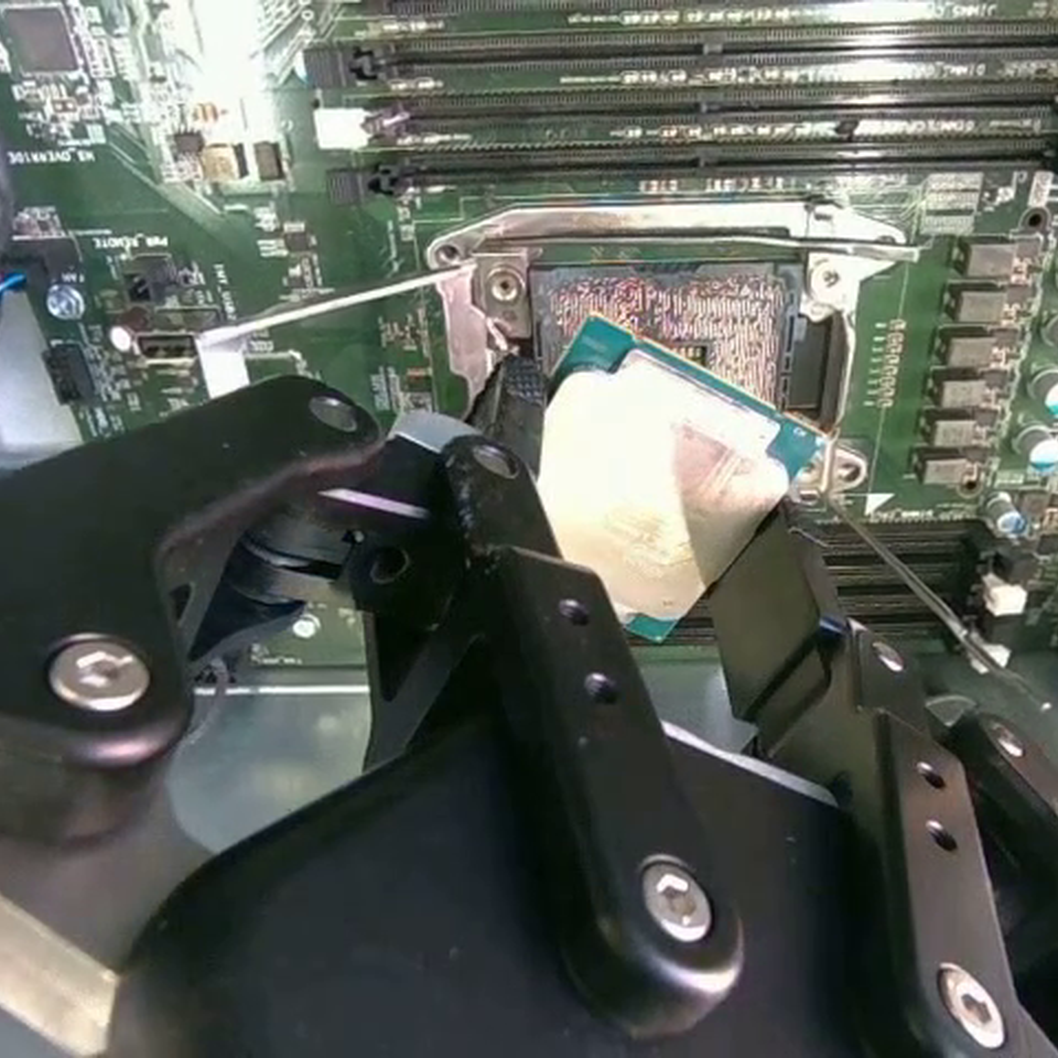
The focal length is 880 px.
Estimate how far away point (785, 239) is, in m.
0.18
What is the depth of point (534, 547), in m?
0.10
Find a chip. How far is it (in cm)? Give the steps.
Position in the image: (40, 49)
Endpoints: (12, 39), (71, 39)
Apparent size = 71 - 12 = 59 px
Physical size ~ 1.1 cm
Distance from the camera = focal length * physical size / apparent size = 880 * 1.1 / 59 = 16.4 cm
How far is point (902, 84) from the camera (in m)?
0.17
